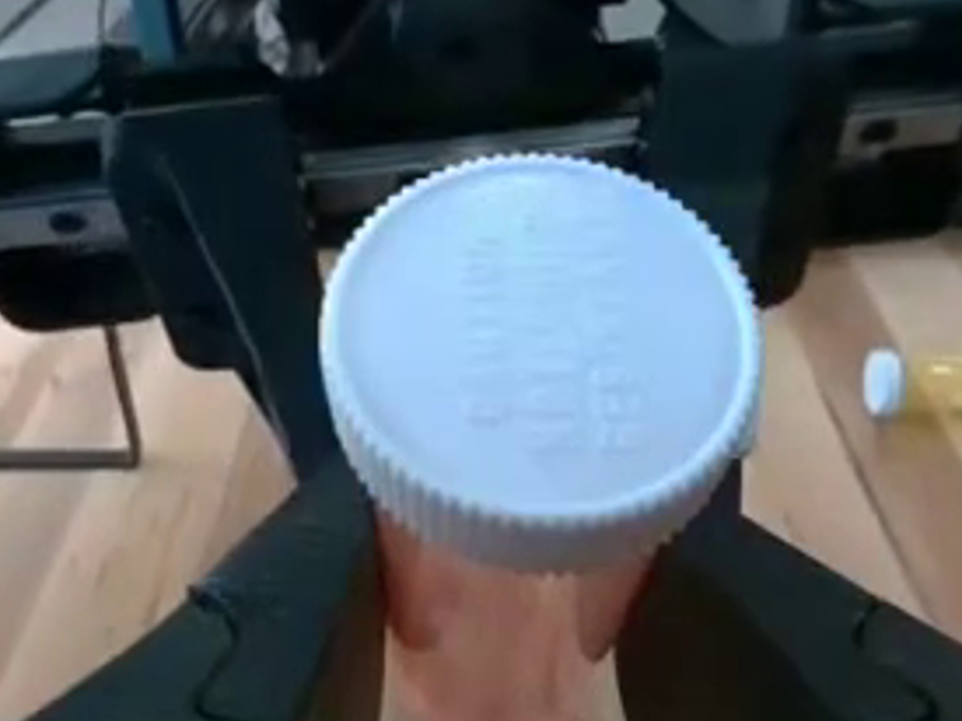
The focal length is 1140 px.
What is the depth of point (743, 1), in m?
0.19
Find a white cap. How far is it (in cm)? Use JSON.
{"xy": [536, 327], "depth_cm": 6.8}
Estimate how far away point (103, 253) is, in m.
0.20
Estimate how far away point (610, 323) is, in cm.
6.8
